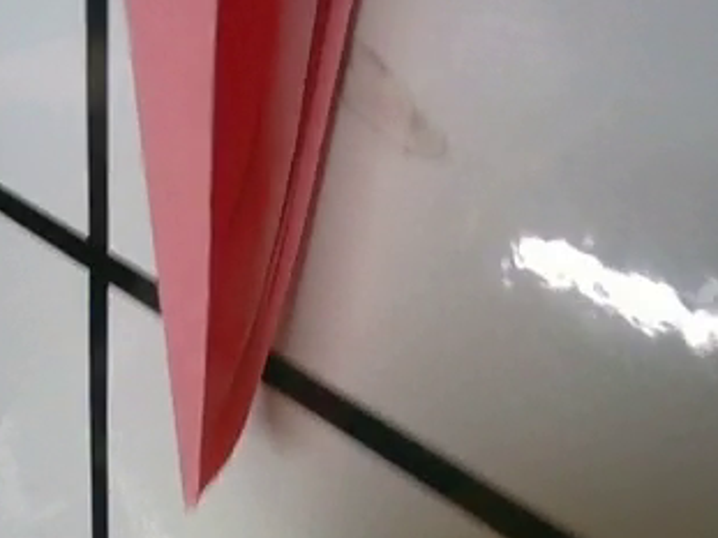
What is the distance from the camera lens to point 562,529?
0.223 ft

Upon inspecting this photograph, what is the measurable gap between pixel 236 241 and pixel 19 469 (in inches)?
3.11

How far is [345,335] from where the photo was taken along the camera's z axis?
7.8 cm

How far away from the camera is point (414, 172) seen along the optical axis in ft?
0.23

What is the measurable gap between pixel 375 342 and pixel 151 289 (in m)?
0.03

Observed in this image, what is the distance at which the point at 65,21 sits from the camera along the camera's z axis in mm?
95

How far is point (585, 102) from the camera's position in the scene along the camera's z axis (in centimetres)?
5.9

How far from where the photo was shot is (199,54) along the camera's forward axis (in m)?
0.07

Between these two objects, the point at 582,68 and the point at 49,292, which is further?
the point at 49,292

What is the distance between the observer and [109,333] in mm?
104

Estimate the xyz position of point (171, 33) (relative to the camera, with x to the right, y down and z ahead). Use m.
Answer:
(-0.014, -0.018, 0.070)

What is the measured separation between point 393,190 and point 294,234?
0.41 inches

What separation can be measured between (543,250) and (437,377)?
0.047 ft

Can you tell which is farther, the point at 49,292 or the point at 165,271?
the point at 49,292

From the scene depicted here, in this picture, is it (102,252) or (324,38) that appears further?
(102,252)

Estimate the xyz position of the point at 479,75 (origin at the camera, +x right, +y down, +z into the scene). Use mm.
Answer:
(8, -13, 64)

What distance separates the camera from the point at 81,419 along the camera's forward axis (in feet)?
0.38

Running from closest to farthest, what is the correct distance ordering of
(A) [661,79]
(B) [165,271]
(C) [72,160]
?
1. (A) [661,79]
2. (B) [165,271]
3. (C) [72,160]

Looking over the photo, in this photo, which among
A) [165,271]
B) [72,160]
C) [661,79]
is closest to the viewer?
[661,79]

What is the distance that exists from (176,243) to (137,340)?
0.03m

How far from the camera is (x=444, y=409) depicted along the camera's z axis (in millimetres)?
73

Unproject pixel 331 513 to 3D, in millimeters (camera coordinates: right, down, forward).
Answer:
(-3, 23, 85)
